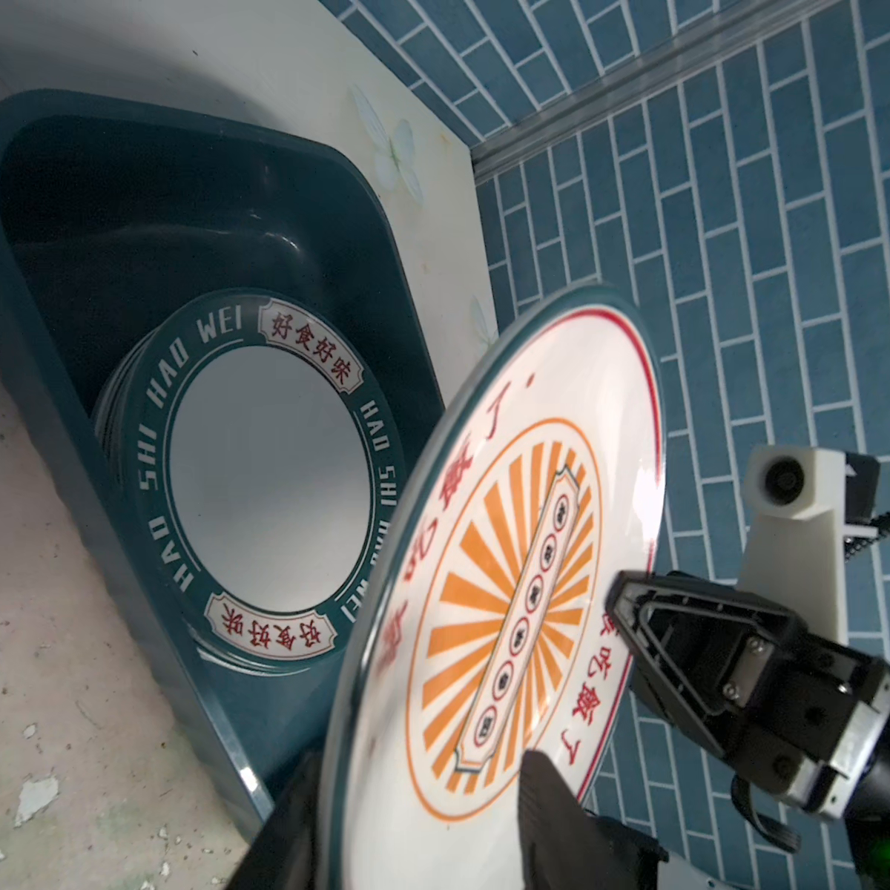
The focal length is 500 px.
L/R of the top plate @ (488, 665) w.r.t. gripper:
Right
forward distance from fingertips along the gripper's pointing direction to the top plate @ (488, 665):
4 cm
